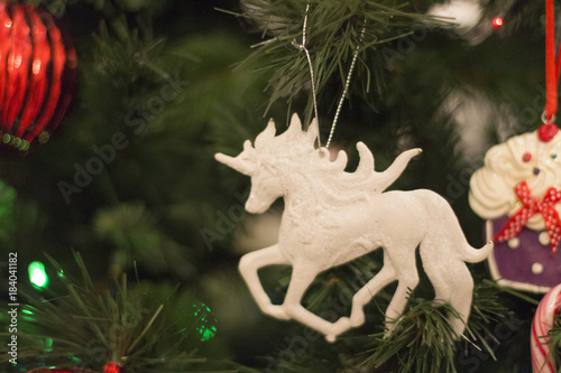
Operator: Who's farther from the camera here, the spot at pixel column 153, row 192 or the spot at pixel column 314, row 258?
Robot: spot at pixel column 153, row 192
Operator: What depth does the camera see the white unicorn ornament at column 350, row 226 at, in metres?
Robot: 0.333
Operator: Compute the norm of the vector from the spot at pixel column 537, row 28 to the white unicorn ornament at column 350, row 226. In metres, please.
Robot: 0.113
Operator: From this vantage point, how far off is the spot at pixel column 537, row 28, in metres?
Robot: 0.367
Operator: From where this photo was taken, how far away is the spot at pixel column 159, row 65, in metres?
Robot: 0.377
